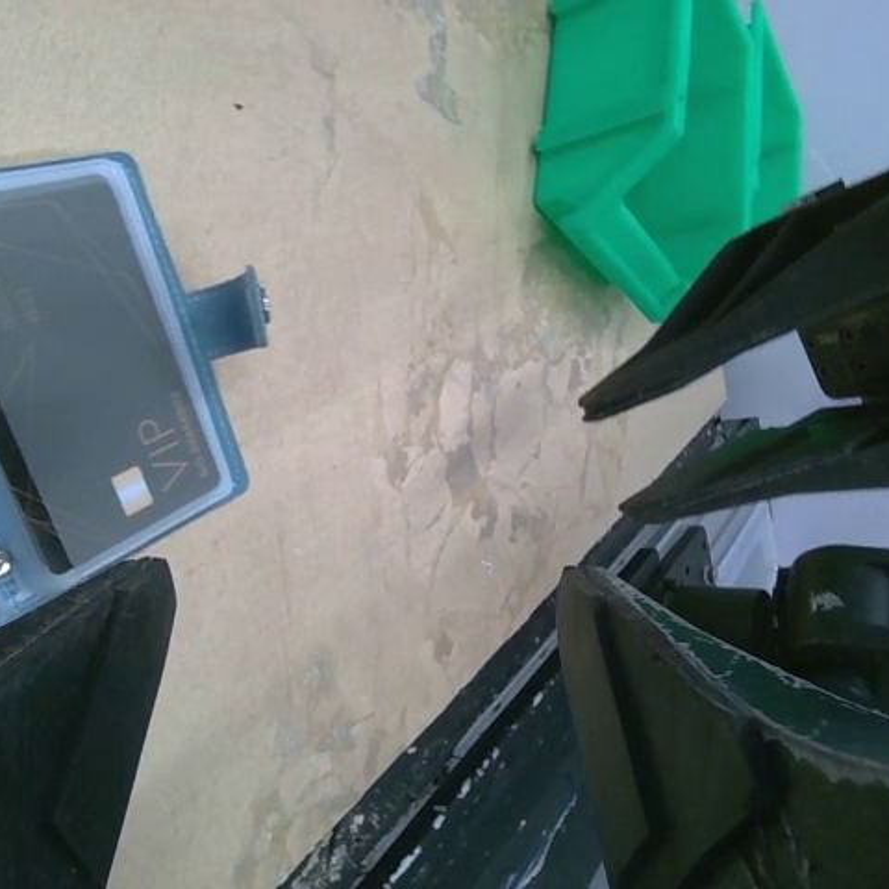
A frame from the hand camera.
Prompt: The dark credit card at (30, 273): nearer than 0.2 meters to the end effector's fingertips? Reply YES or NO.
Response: YES.

